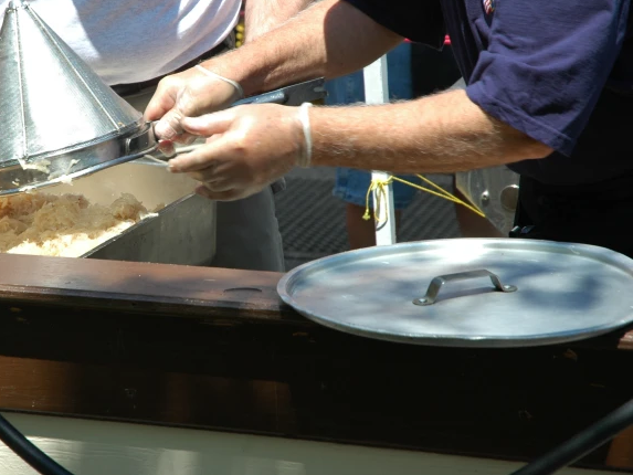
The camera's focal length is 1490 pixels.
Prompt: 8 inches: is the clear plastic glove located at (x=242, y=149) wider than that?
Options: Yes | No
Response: No

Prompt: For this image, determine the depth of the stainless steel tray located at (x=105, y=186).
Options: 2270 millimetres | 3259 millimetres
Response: 2270 millimetres

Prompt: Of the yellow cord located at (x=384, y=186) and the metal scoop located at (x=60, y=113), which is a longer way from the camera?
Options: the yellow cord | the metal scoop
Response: the yellow cord

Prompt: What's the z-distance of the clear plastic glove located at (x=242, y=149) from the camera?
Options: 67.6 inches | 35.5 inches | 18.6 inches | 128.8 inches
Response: 67.6 inches

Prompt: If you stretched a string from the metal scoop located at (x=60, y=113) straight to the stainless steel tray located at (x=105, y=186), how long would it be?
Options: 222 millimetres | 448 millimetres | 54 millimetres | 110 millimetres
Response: 448 millimetres

